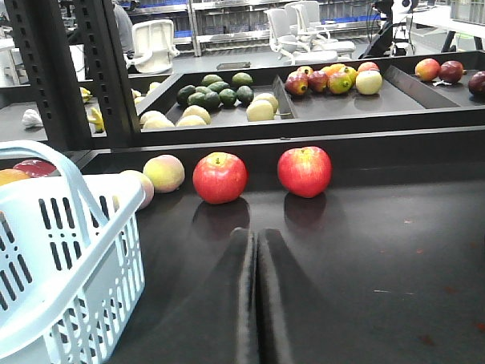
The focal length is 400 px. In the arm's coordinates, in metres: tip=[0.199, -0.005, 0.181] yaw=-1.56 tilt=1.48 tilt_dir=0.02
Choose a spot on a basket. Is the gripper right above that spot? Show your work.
Basket: at (72, 277)
Where the gripper would land: below the picture
Error right in the picture ≈ -0.154 m
Error up in the picture ≈ 0.154 m
Picture right, in the arm's axes = (cos(yaw), sin(yaw)) = (cos(-1.56), sin(-1.56)) = (0.011, -1.000)
Picture up, in the arm's axes = (-sin(yaw), cos(yaw)) = (1.000, 0.011)
Move = error right · picture right + error up · picture up = -0.154 · (0.011, -1.000) + 0.154 · (1.000, 0.011) = (0.152, 0.156) m
Target = tip + move = (0.199, -0.005) + (0.152, 0.156) = (0.351, 0.151) m
Length of the move = √(0.152² + 0.156²) = 0.218 m
Lined up (within 0.02 m)? 0.218 ≥ 0.02, so no
